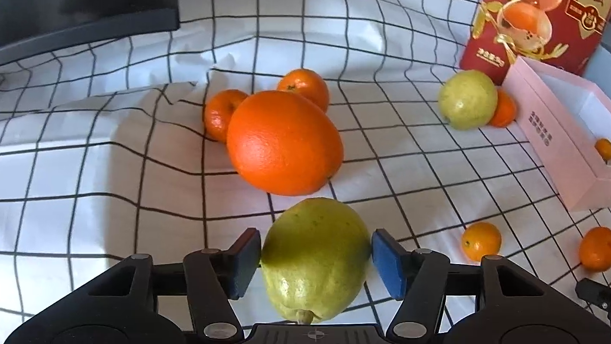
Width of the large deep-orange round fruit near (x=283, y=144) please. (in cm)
8 cm
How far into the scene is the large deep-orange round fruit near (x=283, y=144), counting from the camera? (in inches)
8 in
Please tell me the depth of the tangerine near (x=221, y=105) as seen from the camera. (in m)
0.24 m
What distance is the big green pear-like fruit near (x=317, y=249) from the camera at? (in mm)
120 mm
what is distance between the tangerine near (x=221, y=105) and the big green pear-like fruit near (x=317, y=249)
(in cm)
16 cm
